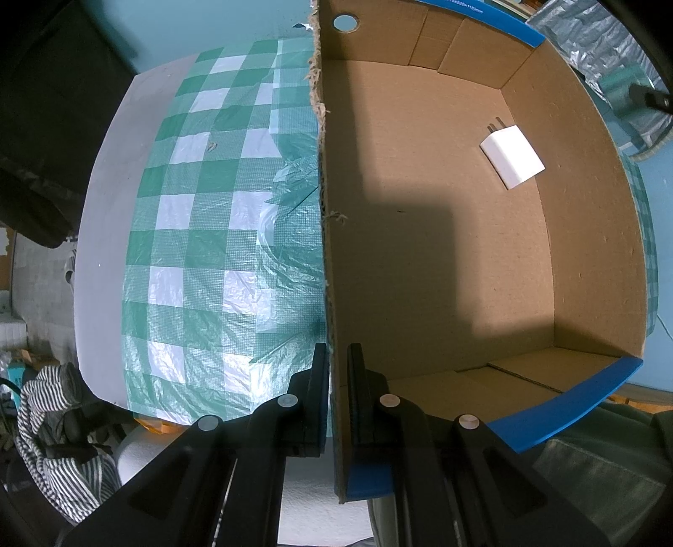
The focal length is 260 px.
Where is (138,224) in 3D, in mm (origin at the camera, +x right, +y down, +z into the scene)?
(-167, -50, 169)

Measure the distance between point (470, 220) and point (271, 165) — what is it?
0.161m

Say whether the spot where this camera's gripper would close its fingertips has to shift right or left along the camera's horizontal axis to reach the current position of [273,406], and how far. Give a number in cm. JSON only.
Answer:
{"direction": "left", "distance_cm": 1.9}

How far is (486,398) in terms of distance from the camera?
0.114 metres

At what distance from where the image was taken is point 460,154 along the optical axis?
7.29 inches

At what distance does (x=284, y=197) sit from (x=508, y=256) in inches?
7.31

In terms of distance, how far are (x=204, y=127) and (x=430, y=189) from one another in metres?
0.200

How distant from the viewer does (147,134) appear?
0.173 meters

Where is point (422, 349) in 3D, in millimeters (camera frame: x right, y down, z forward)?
(62, 47, 170)

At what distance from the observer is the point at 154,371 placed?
0.162 metres

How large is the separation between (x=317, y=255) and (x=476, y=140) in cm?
18.5

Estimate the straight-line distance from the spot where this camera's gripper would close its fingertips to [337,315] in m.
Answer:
0.041

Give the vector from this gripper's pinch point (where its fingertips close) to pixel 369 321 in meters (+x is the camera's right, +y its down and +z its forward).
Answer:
(0.023, -0.009, 0.040)

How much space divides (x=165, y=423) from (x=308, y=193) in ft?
0.740

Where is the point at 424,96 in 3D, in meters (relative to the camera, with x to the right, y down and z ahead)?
(0.085, -0.178, 0.188)

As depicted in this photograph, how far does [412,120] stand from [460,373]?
0.690 ft

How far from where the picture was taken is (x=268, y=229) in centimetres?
17.4

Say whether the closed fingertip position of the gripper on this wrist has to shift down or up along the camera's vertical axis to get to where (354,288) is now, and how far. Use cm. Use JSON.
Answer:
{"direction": "up", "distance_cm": 3.1}

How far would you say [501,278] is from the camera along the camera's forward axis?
179 mm

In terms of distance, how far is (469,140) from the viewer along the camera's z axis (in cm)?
18.7

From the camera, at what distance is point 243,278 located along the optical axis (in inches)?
6.77

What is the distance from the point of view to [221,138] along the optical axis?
0.177 meters
